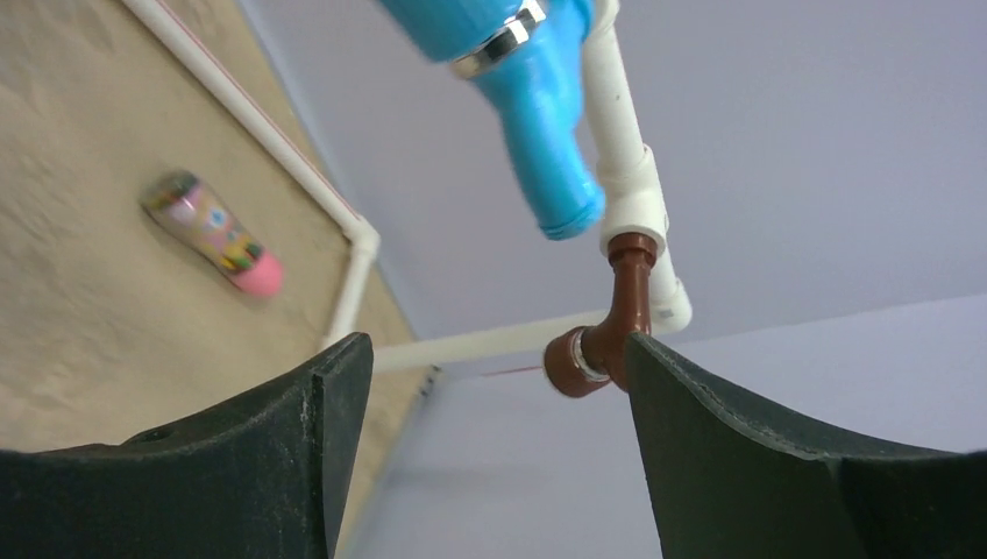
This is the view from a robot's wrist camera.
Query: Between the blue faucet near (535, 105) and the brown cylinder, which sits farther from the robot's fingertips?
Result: brown cylinder
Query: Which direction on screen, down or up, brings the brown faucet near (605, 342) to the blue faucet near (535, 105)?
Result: up
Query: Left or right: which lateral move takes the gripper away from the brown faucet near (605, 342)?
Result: left
